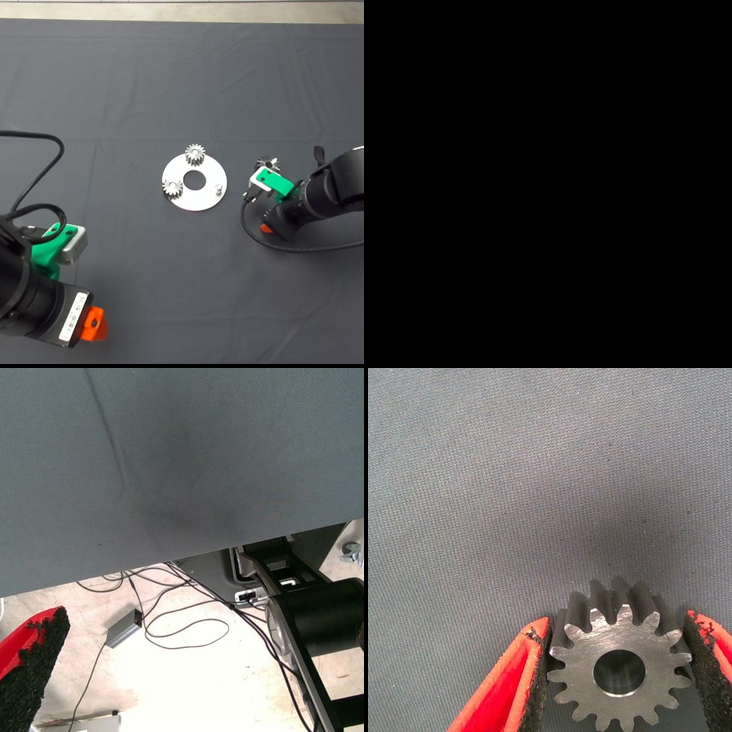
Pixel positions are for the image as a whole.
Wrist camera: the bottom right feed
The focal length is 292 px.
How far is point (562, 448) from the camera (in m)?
0.094
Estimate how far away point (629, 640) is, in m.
0.078
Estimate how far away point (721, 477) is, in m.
0.098
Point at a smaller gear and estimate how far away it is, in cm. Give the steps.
Location: (618, 667)
Endpoints: (550, 650), (690, 658)
Size in the image = sqrt((690 - 550)**2 + (658 - 650)**2) = 140 px
True size ~ 3.8 cm
Distance = focal length * true size / size in the image = 292 * 3.8 / 140 = 7.9 cm
